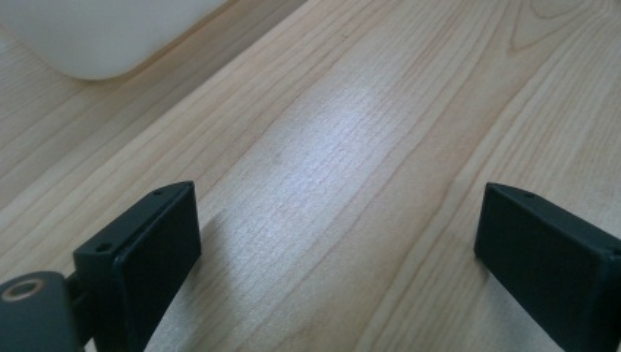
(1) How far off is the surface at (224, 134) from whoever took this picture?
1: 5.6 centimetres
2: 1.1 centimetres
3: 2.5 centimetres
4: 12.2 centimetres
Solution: 4
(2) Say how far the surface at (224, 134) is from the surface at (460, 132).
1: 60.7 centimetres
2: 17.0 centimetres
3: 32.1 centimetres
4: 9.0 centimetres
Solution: 4
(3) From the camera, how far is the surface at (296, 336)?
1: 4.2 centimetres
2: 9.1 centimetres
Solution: 2
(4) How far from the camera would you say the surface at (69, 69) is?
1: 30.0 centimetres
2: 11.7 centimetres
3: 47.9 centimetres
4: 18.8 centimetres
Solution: 2
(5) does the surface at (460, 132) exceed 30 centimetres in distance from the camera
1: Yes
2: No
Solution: 2
